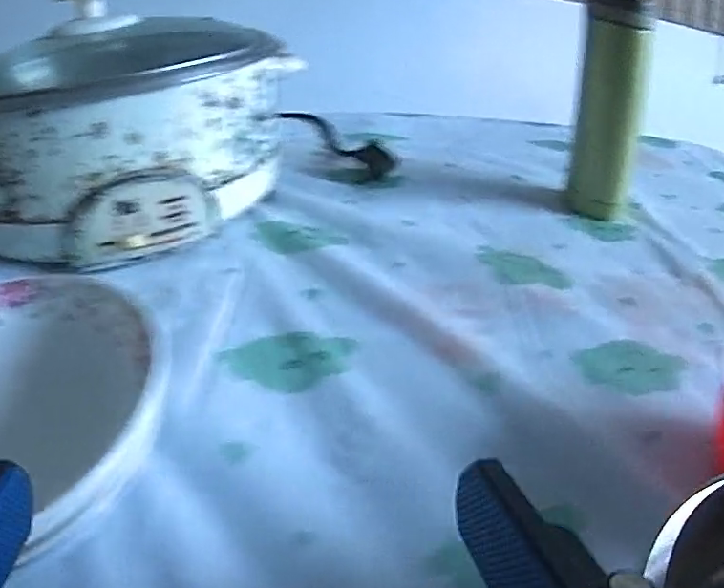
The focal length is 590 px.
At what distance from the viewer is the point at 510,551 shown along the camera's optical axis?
0.301 ft

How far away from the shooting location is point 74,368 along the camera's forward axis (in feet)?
0.786

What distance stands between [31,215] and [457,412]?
10.85 inches

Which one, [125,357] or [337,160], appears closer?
[125,357]

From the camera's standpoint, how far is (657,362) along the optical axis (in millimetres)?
304

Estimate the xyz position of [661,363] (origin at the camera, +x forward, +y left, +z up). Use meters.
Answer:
(0.305, -0.175, -0.037)

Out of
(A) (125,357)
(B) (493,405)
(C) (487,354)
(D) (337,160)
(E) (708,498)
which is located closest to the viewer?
(E) (708,498)

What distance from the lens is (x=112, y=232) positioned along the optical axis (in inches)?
13.05

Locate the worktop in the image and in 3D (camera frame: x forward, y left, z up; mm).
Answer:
(352, 322), at (319, 5, -15)

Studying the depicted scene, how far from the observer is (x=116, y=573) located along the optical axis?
0.580ft

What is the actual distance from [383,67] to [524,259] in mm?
1472

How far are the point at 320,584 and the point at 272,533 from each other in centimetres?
2.8

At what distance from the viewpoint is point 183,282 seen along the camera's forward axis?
343 millimetres

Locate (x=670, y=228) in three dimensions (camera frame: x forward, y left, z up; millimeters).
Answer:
(463, -275, 57)

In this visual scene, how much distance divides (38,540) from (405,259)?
0.934 ft

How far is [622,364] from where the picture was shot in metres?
0.301

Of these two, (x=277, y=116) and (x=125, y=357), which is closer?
(x=125, y=357)

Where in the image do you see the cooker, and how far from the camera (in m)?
(106, 132), 0.306 m

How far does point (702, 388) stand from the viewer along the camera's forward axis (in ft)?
0.939
